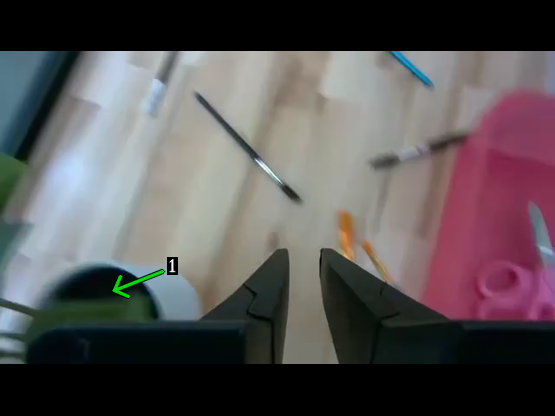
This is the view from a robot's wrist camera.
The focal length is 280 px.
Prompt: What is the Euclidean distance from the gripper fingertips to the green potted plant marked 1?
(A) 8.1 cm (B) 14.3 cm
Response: B

